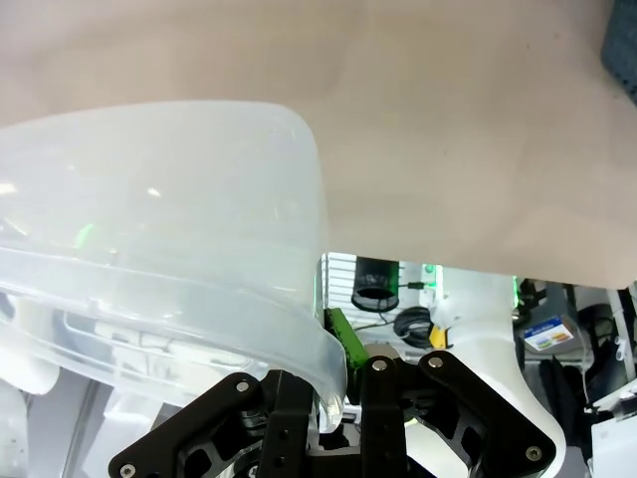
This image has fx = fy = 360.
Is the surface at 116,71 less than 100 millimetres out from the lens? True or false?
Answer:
False
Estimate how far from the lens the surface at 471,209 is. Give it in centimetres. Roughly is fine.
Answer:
34 centimetres.
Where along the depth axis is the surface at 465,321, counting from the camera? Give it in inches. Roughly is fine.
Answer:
Approximately 20 inches.
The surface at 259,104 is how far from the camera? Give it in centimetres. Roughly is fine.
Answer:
Depth: 28 centimetres.
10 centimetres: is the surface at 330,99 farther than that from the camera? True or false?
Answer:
True
